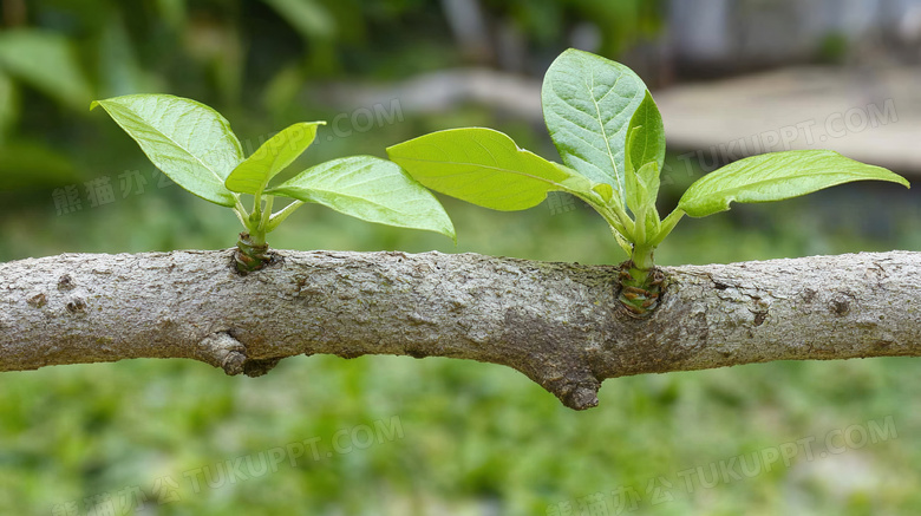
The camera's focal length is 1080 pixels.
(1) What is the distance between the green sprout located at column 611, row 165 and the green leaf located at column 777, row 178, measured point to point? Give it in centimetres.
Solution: It comes to 4.4 centimetres.
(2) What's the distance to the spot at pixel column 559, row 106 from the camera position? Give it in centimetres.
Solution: About 26.4 centimetres from the camera.
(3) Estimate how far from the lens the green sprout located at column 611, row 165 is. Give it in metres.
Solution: Depth: 0.264 metres.
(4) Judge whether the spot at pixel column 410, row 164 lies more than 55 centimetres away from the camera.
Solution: no
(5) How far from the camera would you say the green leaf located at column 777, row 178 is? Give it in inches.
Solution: Roughly 9.2 inches.
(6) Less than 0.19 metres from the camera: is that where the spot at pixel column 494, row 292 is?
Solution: no
